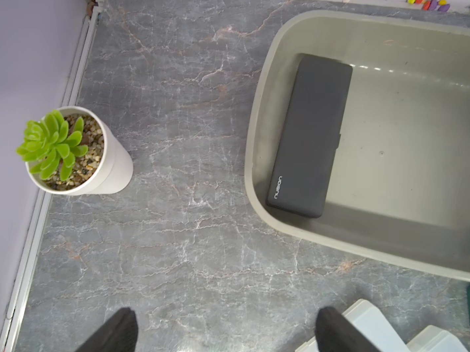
I'm trying to aim at the small succulent pot at [101, 166] — tell me the sideways and up/down shift.
Options: right: 127 millimeters and up: 5 millimeters | left: 127 millimeters and up: 5 millimeters
left: 127 millimeters and up: 5 millimeters
Tell me how much farther the gripper must advance to line up with the small succulent pot at [101, 166].
Options: 80 millimeters | 160 millimeters
160 millimeters
